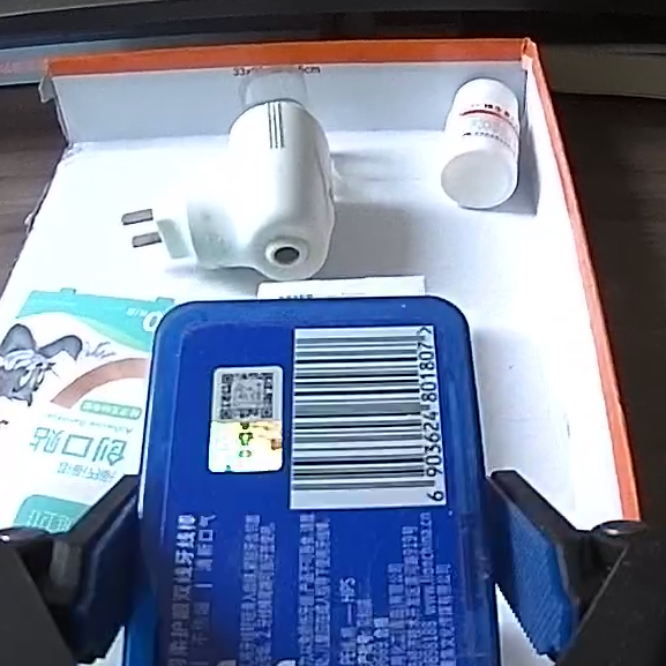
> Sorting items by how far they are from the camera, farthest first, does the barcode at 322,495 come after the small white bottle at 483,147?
yes
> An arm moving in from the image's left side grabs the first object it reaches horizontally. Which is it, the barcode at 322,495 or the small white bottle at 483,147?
the barcode
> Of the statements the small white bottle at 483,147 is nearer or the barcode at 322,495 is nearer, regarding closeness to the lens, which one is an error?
the small white bottle is nearer
